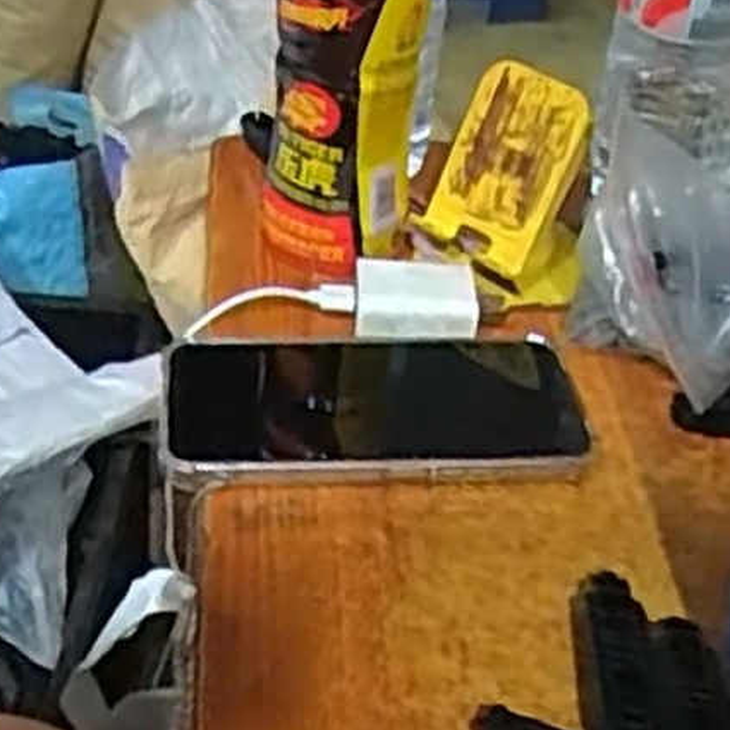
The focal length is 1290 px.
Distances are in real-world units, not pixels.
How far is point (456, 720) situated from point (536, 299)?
251 mm

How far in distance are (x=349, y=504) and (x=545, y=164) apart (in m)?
0.193

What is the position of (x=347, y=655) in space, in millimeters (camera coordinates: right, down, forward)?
(-6, 93, 429)

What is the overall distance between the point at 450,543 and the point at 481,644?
1.83 inches

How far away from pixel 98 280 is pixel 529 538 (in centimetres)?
74.0

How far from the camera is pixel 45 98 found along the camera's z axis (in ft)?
3.782

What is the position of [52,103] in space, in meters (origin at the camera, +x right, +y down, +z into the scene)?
(-0.286, -0.238, 1.151)

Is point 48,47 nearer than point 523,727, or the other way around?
point 523,727

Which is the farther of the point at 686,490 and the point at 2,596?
the point at 2,596

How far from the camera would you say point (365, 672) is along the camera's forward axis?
1.399ft

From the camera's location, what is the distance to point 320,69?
550 mm

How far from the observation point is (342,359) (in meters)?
0.648

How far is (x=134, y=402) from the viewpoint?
0.814m

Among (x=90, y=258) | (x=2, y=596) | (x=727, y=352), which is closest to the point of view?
(x=727, y=352)

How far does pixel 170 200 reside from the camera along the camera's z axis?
75.9 cm

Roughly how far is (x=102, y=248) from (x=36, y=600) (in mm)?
395

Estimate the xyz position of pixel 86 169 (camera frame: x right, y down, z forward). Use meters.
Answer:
(-0.238, -0.167, 1.080)

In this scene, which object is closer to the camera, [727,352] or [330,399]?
[727,352]

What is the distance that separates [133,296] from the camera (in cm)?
116.1

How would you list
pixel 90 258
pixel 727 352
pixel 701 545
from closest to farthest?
pixel 701 545 < pixel 727 352 < pixel 90 258

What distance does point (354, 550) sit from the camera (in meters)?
0.470

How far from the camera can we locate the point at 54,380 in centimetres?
93.1

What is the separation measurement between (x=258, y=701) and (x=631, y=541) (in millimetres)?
159
